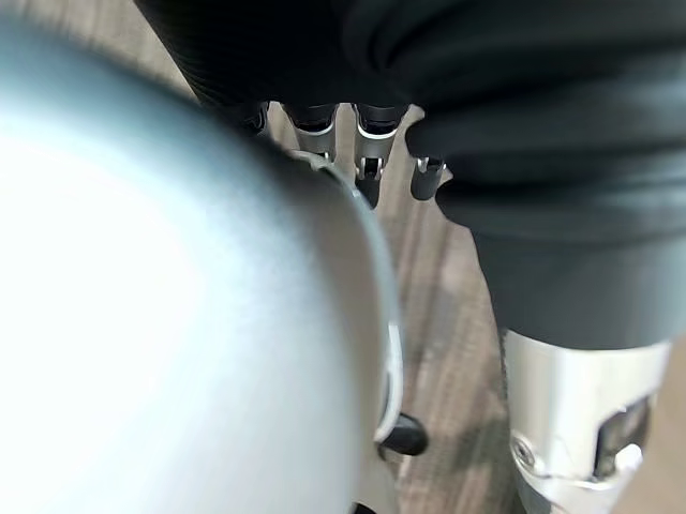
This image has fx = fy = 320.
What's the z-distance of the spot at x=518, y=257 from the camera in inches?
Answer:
~2.4 in
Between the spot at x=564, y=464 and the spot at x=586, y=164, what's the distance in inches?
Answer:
~2.4 in
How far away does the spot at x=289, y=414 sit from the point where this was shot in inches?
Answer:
~2.1 in
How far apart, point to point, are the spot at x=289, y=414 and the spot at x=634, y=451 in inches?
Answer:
~2.8 in
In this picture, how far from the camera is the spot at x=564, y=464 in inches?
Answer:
~2.7 in
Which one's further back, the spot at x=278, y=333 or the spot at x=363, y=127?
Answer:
the spot at x=363, y=127
